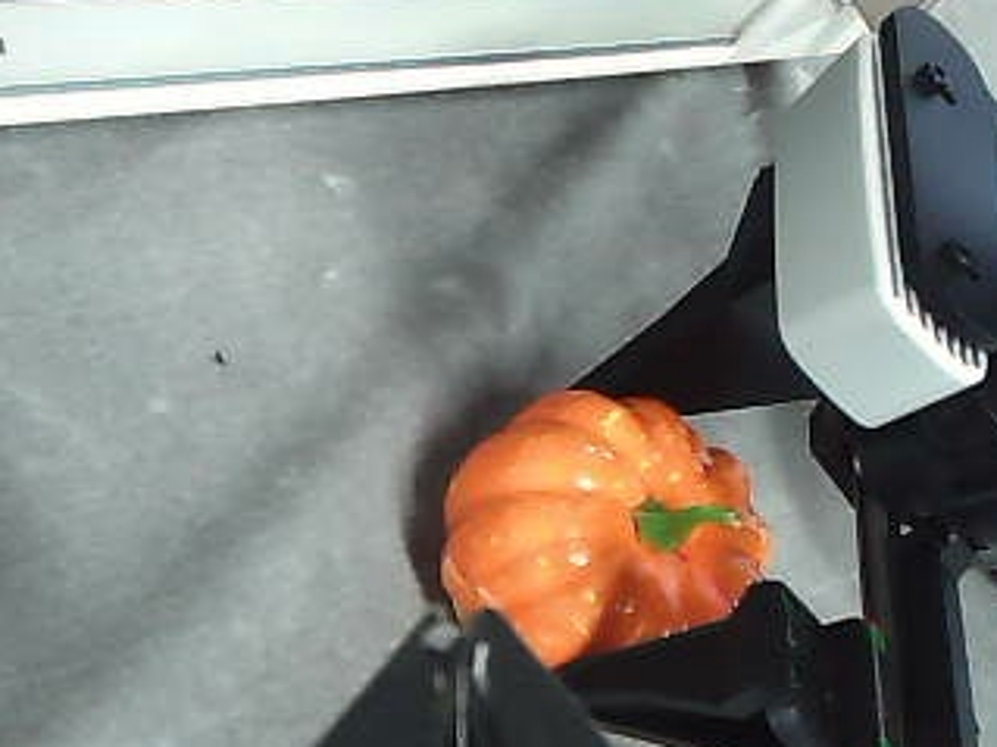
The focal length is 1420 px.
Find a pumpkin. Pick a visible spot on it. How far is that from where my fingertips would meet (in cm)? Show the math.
Where the fingertips would meet: pixel (463, 601), depth ≈ 13.3 cm
Pumpkin: pixel (604, 529), depth ≈ 32.7 cm
Ahead = object depth - fingertip depth = 32.7 - 13.3 = 19.4 cm
Right of the fingertips ≈ 3.2 cm
Down from the fingertips ≈ 2.3 cm
Distance = sqrt(ahead^2 + right^2 + down^2) = sqrt(19.4^2 + 3.2^2 + 2.3^2) = 19.8 cm
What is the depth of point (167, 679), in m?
0.318
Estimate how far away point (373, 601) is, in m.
0.349
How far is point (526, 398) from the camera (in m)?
0.400
